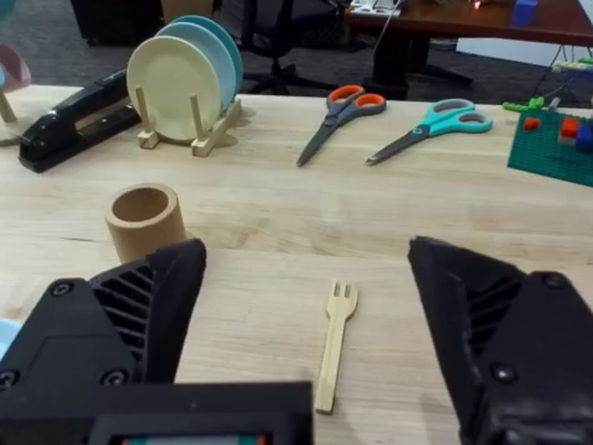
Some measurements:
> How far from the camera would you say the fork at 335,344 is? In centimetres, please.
about 32.8 centimetres
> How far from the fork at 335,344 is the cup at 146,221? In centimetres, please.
about 17.0 centimetres
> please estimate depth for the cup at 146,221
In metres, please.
about 0.349 metres
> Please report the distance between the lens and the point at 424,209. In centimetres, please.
about 44.9 centimetres
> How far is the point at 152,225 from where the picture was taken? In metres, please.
about 0.349 metres
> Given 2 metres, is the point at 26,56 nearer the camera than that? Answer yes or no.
no
